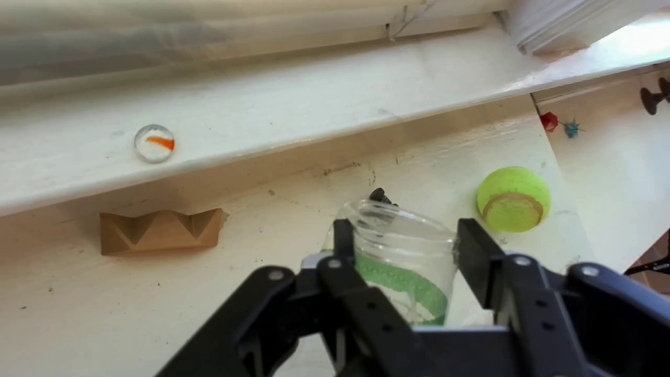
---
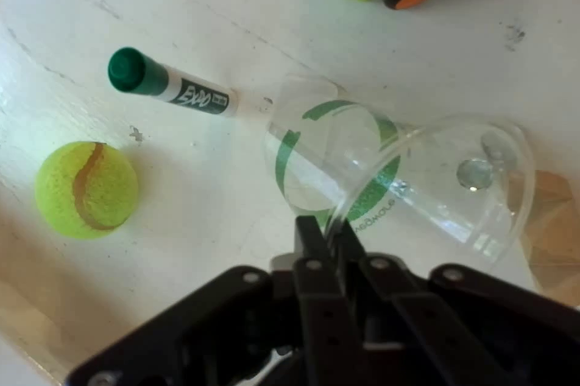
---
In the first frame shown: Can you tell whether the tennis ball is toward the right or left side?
Right
